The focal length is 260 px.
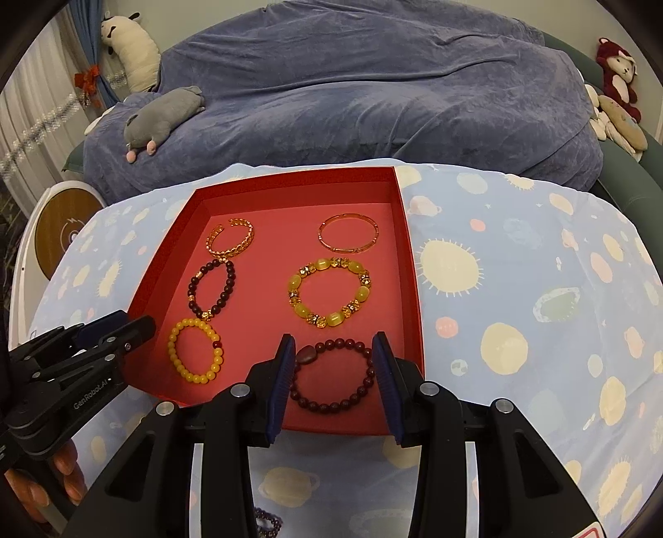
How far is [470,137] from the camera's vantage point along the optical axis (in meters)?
0.600

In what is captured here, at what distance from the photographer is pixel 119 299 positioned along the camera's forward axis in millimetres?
252

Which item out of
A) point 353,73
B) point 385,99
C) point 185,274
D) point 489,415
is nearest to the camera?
point 489,415

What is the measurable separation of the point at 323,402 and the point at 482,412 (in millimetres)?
122

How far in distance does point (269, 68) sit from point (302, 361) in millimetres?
1194

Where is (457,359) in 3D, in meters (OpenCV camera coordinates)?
(0.095, 0.062, 0.172)

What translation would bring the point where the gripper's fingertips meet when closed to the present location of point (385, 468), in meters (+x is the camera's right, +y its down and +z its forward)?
(0.034, 0.091, 0.006)

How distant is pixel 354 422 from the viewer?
157 mm

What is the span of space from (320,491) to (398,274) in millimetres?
188

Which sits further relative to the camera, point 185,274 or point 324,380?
point 185,274

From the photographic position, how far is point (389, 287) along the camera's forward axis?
0.217m

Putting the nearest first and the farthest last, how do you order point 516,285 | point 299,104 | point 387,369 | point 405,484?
1. point 387,369
2. point 405,484
3. point 516,285
4. point 299,104

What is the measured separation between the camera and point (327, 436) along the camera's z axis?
15.4 centimetres

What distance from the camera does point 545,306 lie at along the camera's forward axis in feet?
0.594

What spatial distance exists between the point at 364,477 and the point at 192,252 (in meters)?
0.289

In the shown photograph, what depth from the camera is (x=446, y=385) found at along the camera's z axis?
0.536 ft

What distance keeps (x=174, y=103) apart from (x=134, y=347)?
1.143 meters

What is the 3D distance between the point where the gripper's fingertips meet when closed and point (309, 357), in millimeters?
64

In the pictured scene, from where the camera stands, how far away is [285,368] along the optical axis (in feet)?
0.321

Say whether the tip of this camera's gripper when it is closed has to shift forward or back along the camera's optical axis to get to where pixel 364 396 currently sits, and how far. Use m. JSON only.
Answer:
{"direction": "forward", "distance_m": 0.038}

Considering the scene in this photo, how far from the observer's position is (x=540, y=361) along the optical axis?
155 millimetres

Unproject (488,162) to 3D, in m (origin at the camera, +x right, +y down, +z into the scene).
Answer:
(0.487, -0.362, 0.636)

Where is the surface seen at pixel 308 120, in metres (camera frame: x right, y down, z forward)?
(-0.072, -0.467, 0.653)

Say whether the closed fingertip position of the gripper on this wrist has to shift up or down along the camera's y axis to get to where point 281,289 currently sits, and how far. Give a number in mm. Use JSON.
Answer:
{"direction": "up", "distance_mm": 26}

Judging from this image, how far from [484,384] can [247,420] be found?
0.558 ft

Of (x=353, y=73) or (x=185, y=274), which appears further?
(x=353, y=73)

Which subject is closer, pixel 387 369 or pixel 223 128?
pixel 387 369
